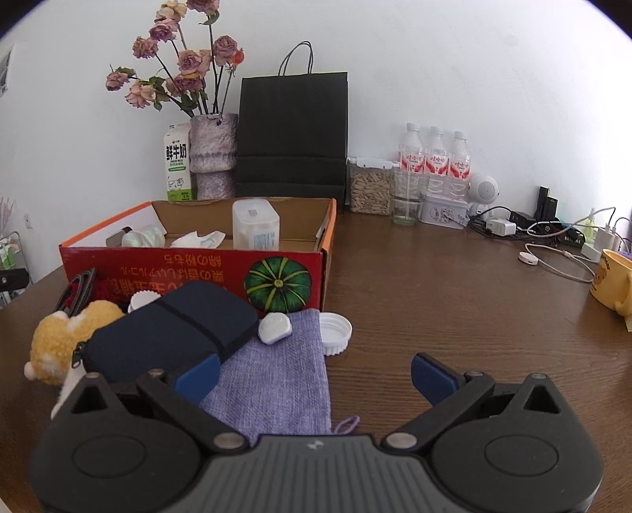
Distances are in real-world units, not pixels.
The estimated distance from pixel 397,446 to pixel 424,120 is 0.754 meters.
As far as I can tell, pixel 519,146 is 0.582 meters from the camera.
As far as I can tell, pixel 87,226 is 0.907 meters from the camera.
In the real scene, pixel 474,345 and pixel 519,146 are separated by 0.678 meters, point to point.
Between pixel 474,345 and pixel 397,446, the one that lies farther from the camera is pixel 474,345.
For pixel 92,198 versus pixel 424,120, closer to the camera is pixel 424,120.
